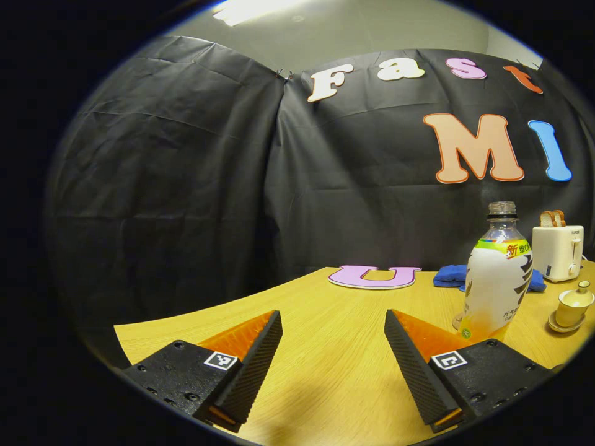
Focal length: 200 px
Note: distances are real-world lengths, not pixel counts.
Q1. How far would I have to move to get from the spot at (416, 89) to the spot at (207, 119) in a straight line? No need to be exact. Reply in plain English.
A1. distance from the spot at (416, 89) to the spot at (207, 119) is roughly 95 centimetres

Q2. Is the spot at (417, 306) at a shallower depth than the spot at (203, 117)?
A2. yes

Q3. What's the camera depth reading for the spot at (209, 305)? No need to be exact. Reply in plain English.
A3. The depth at the spot at (209, 305) is 68 centimetres.

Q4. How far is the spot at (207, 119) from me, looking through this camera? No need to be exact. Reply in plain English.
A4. As far as I can tell, the spot at (207, 119) is 71 centimetres from the camera.

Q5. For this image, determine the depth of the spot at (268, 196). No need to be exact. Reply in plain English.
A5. The camera sees the spot at (268, 196) at a depth of 95 centimetres.

